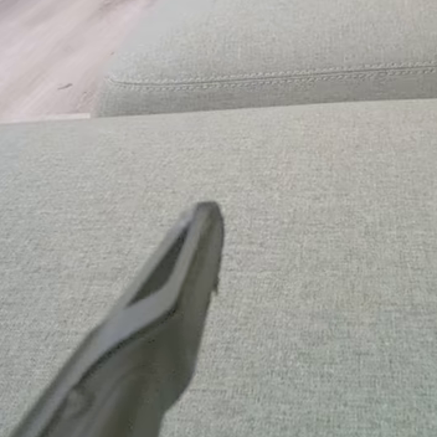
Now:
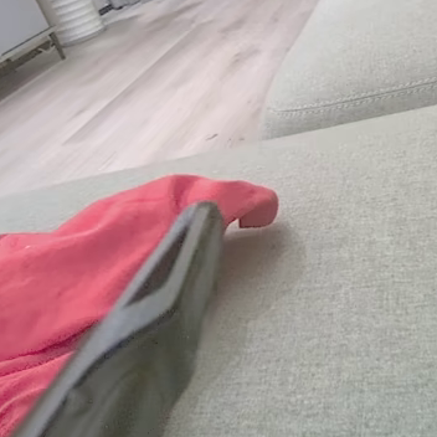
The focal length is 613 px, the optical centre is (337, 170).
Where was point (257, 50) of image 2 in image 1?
out of view
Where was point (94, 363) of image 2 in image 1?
on the gripper
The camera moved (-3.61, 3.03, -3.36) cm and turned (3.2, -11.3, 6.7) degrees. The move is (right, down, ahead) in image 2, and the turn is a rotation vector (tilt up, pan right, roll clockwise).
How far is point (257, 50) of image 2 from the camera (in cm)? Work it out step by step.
Match in image 1: out of view, so can't triangulate
Depth by eye ≈ 215.9 cm
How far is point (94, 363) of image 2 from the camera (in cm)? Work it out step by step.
Match in image 1: it moves with the camera, so can't triangulate
Depth by eye ≈ 7.5 cm
